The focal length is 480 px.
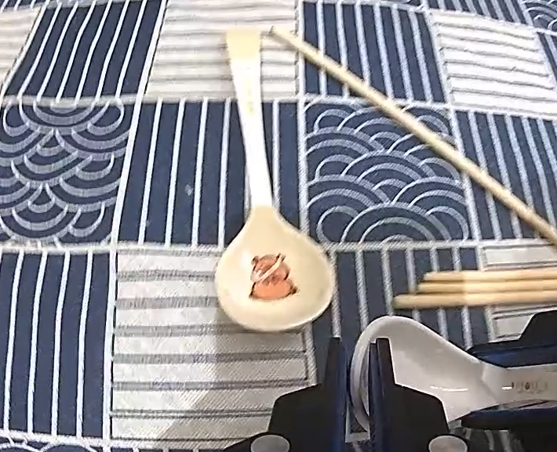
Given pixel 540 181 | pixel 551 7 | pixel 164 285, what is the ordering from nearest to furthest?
pixel 164 285
pixel 540 181
pixel 551 7

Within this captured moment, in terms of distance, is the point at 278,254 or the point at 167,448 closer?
the point at 167,448

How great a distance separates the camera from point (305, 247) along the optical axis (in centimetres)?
18.3

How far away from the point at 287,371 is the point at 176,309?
0.047 metres

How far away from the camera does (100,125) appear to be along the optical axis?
0.208 meters

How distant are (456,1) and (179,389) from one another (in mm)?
265

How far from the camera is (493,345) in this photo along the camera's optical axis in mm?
147

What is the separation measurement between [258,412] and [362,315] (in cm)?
5.4

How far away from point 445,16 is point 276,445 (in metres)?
0.259

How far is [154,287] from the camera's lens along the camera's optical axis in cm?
18.0

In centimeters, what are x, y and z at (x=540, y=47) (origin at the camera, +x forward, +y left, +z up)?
(25.5, -16.0, 11.4)

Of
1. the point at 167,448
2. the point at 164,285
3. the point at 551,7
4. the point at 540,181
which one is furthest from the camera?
the point at 551,7

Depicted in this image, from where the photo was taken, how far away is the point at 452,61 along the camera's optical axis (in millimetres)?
240

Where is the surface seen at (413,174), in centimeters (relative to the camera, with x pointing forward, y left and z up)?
(20.8, -5.9, 2.3)

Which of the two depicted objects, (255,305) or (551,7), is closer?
(255,305)

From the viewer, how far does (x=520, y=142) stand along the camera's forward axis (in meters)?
0.221

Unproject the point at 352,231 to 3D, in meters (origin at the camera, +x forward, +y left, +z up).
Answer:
(0.195, -0.030, -0.002)

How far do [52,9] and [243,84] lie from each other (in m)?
0.137

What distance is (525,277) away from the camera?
0.623 ft

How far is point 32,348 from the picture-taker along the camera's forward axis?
0.546ft

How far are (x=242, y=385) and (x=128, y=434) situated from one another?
0.047m

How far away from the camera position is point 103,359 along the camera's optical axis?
0.167 meters

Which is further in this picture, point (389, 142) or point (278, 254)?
point (389, 142)
